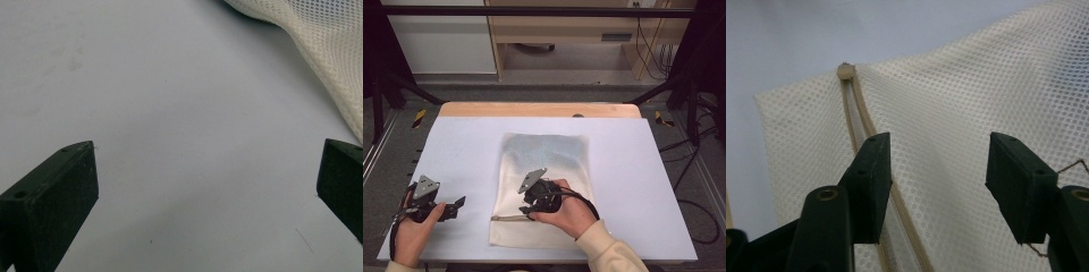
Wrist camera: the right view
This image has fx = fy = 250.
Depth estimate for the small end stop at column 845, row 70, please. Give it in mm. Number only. 179
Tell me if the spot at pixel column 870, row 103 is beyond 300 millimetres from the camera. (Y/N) N
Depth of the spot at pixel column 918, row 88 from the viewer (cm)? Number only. 18.6
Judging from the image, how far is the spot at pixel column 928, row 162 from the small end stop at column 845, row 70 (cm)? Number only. 8.8
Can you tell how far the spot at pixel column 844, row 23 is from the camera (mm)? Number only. 209
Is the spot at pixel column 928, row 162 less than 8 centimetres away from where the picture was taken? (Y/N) N
